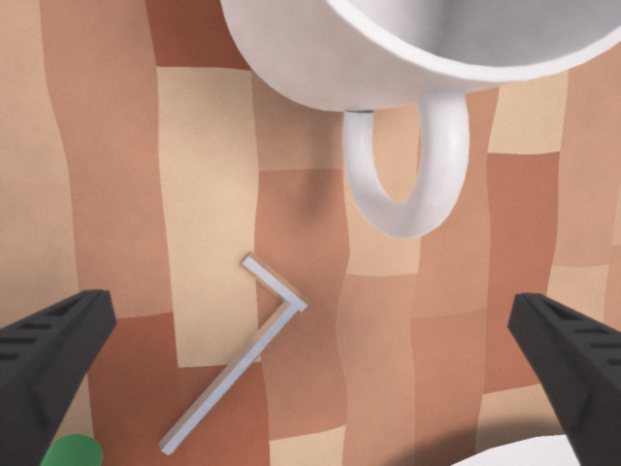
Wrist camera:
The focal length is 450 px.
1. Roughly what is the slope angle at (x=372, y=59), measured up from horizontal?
90°
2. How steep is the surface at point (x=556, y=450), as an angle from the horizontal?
20°
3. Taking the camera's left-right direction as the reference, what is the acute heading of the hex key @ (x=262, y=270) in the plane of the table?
47°
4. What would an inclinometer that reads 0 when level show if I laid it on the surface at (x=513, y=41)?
89°
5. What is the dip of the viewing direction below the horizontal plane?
74°
